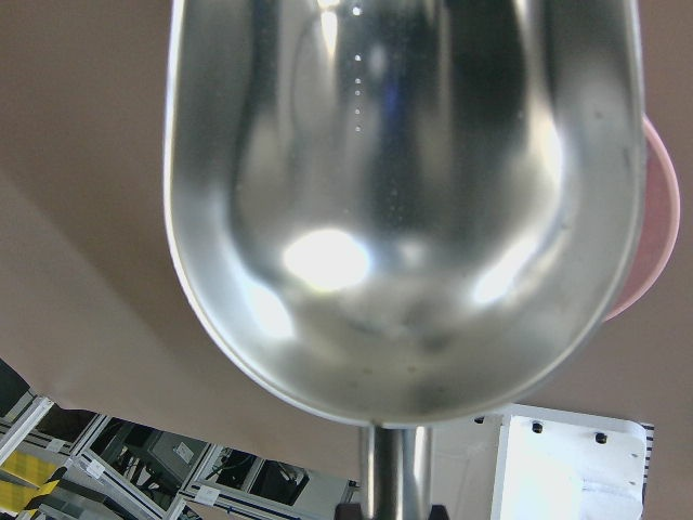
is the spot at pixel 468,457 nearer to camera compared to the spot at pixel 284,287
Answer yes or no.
no

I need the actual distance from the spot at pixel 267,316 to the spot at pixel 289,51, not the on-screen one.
around 7.3cm

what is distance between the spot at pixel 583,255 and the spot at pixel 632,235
around 1.3cm

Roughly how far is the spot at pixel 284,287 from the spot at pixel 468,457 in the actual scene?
around 54.4cm

